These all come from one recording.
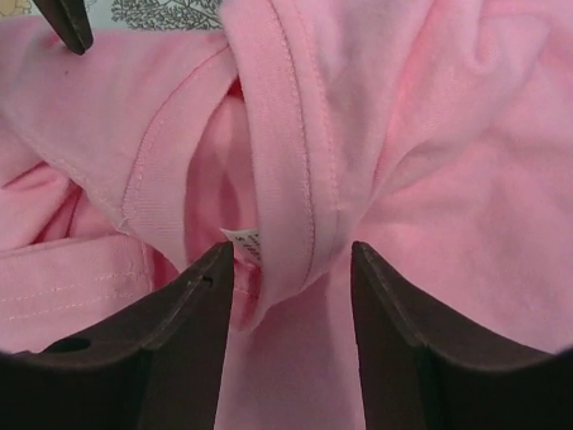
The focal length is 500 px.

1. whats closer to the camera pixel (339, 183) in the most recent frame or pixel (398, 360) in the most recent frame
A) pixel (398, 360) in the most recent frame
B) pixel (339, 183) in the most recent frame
A) pixel (398, 360) in the most recent frame
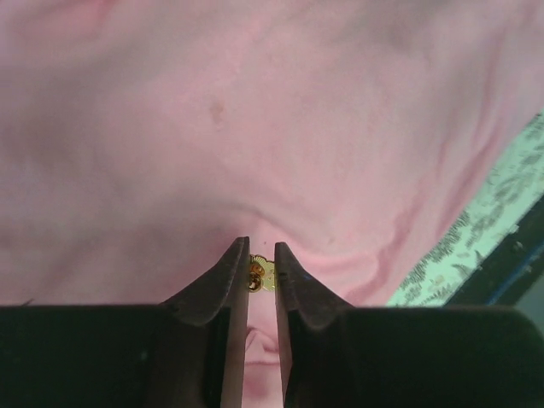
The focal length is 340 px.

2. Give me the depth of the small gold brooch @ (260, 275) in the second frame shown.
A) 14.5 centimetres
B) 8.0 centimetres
A) 14.5 centimetres
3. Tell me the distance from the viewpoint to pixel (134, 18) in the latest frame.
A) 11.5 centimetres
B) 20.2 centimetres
A) 11.5 centimetres
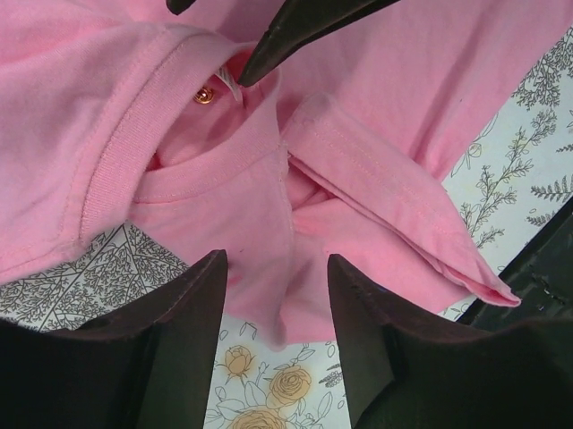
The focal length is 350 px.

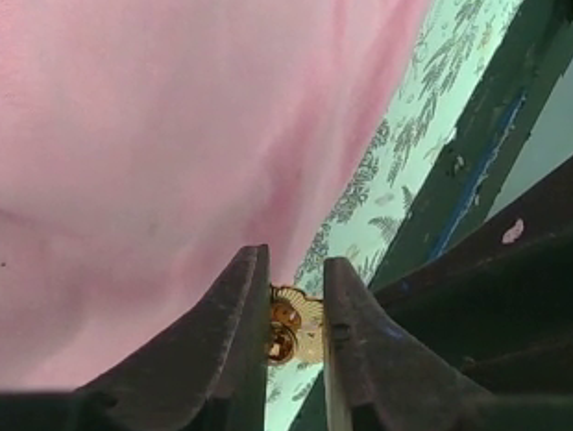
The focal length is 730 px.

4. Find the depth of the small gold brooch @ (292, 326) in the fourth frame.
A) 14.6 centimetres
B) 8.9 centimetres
A) 14.6 centimetres
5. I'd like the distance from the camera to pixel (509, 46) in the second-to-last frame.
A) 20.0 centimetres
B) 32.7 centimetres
A) 20.0 centimetres
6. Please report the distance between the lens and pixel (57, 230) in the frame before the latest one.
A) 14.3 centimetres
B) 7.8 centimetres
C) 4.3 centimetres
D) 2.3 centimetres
A) 14.3 centimetres
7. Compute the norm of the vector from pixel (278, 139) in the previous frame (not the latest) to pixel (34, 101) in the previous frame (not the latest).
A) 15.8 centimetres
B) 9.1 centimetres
B) 9.1 centimetres
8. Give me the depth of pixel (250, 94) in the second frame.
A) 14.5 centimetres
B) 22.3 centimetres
A) 14.5 centimetres
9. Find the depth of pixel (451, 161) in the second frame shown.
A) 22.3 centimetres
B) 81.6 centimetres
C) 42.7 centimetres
A) 22.3 centimetres
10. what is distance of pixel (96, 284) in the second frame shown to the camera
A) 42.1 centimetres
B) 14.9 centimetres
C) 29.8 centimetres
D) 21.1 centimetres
B) 14.9 centimetres
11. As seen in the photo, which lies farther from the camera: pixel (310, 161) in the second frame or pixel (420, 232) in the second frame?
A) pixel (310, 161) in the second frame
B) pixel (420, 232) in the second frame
B) pixel (420, 232) in the second frame
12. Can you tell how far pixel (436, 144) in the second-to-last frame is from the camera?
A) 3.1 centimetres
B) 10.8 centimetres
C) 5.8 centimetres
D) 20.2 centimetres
D) 20.2 centimetres
